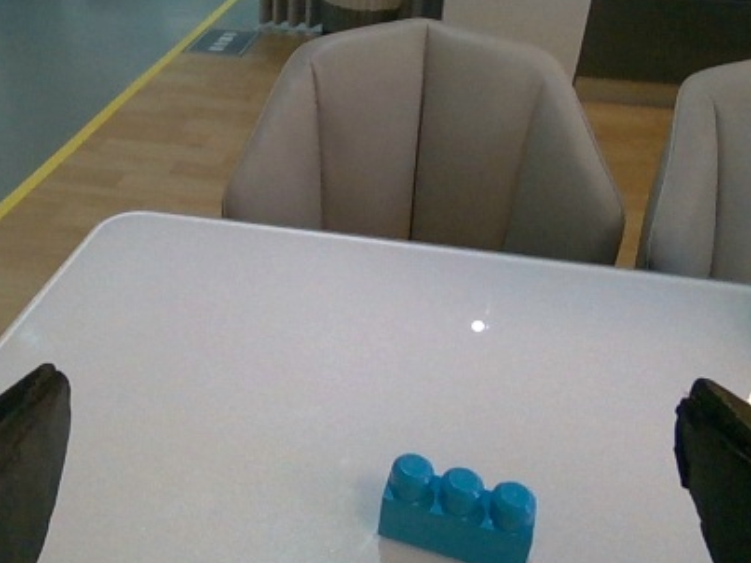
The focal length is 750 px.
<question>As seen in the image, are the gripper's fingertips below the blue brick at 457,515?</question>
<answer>no</answer>
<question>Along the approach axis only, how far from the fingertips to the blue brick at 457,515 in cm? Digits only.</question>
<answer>23.0</answer>
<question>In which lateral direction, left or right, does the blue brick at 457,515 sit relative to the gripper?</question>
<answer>right</answer>
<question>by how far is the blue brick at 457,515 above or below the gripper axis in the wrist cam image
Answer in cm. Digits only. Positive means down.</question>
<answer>30.3</answer>
